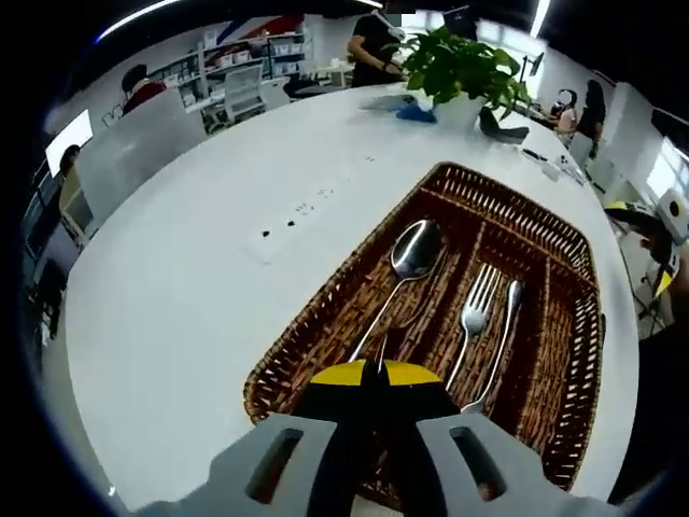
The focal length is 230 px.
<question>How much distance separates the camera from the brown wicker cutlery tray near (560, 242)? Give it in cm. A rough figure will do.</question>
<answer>Somewhere near 24 centimetres.</answer>
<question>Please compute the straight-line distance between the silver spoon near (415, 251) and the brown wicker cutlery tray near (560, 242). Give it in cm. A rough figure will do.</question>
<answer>That's roughly 24 centimetres.</answer>
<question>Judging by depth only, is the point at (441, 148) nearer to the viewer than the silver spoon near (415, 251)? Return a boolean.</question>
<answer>False</answer>
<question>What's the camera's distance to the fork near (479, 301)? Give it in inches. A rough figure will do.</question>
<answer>8 inches from the camera.</answer>
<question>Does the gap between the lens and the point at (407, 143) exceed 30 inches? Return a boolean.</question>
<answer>False</answer>
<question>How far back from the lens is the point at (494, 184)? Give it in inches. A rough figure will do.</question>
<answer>Roughly 10 inches.</answer>
